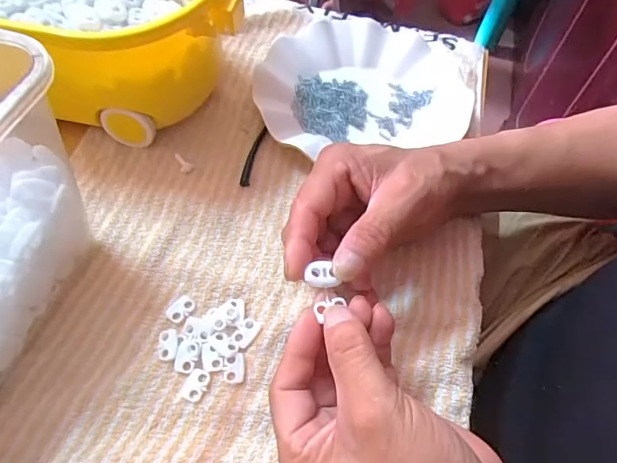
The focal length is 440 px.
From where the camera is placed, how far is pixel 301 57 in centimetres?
40.7

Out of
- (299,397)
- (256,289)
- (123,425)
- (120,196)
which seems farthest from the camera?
(120,196)

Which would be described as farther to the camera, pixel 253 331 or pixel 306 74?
pixel 306 74

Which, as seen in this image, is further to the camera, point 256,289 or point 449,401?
point 256,289

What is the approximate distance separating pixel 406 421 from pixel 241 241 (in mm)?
177

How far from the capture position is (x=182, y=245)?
315mm

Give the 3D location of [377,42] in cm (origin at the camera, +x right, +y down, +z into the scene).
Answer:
(6.7, -18.5, 43.2)

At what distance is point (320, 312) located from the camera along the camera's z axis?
23.8 cm

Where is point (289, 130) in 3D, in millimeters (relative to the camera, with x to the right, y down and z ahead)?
(-15, -82, 359)

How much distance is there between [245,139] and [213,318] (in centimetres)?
15.8

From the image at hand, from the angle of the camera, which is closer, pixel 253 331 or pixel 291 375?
pixel 291 375

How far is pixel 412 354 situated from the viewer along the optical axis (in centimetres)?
28.2

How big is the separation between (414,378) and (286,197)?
0.520 ft

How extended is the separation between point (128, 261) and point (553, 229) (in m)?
0.318

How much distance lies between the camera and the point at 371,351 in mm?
205

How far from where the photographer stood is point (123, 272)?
0.298 meters

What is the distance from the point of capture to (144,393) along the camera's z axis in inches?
10.28

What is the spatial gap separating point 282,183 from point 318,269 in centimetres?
12.0

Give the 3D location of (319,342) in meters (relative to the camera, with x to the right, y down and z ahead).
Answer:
(0.006, 0.058, 0.232)

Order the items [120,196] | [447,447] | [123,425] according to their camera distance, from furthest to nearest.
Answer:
1. [120,196]
2. [123,425]
3. [447,447]

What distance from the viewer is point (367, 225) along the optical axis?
0.803 ft

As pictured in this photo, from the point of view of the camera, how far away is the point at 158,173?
342 mm

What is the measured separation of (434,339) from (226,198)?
0.590 feet
